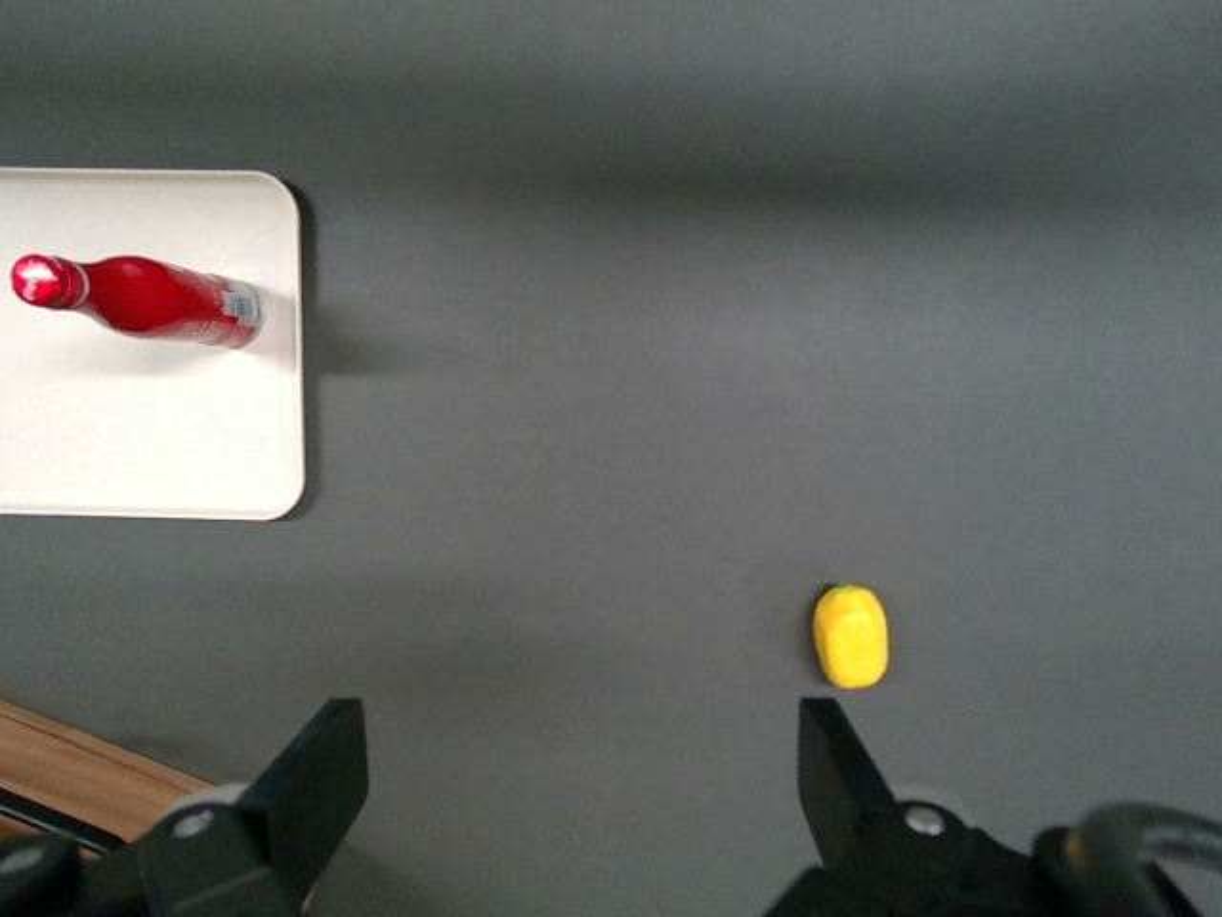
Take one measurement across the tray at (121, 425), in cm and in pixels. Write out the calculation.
Real span ≈ 26.7 cm
Opposite edges: (152, 172), (152, 516)
Span in the image = 516 − 172 = 344 px
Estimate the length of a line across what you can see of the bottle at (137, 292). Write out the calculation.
Real span ≈ 4.7 cm
Opposite edges: (127, 333), (146, 258)
Span in the image = √((146 − 127)² + (333 − 258)²) = 77 px
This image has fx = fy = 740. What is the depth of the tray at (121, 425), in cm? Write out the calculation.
Distance = focal length × real span / span in the image = 740 × 26.7 / 344 = 57.4 cm
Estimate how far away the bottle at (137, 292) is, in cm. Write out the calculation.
Distance = focal length × real span / span in the image = 740 × 4.7 / 77 = 45.2 cm
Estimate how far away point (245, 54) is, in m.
0.548
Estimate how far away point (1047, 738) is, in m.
0.585
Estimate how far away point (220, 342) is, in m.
0.542
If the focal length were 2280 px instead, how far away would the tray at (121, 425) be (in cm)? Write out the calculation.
Distance = focal length × real span / span in the image = 2280 × 26.7 / 344 = 177.0 cm
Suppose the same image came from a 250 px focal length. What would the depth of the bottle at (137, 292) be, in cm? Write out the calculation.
Distance = focal length × real span / span in the image = 250 × 4.7 / 77 = 15.3 cm
